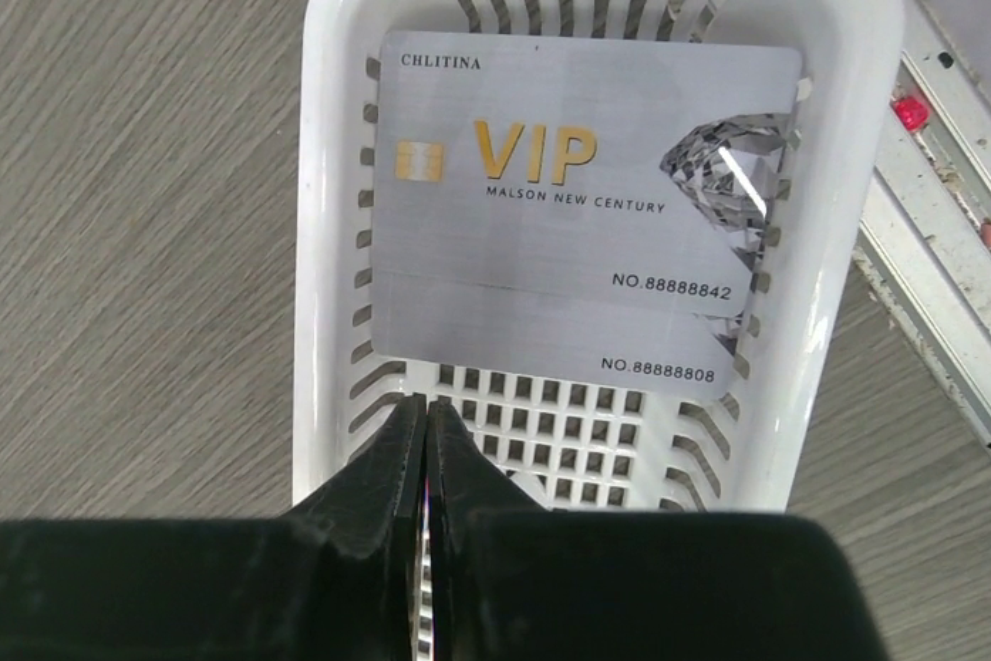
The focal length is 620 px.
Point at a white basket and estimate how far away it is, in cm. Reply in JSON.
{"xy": [622, 448], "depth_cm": 16.3}
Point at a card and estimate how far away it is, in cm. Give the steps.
Location: (576, 159)
Endpoints: (375, 160), (774, 183)
Apparent size = √((774 - 375)² + (183 - 160)²) = 400 px
True size ≈ 8.2 cm
Distance from the camera = focal length · true size / apparent size = 620 · 8.2 / 400 = 12.7 cm
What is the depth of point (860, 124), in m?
0.104
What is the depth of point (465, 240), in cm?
13.9
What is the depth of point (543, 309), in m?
0.139
